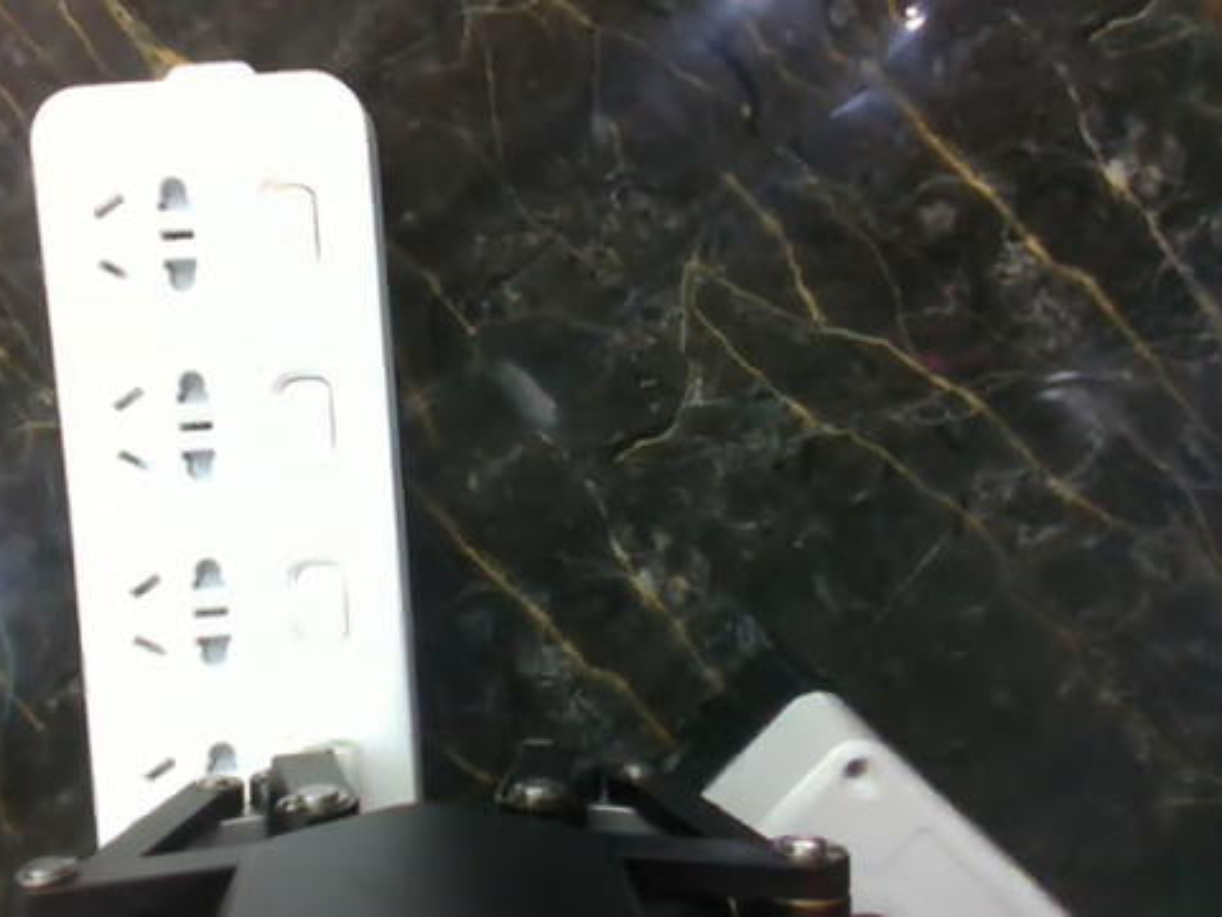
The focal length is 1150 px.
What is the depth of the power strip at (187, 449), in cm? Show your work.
True size ≈ 7.1 cm
Edge pixels: (66, 461), (393, 430)
Apparent size = √((393 − 66)² + (461 − 430)²) = 328 px
Distance from the camera = focal length × true size ÷ apparent size = 1150 × 7.1 ÷ 328 = 24.9 cm
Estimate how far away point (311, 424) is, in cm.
25.0
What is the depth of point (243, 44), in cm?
27.0
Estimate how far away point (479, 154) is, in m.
0.270
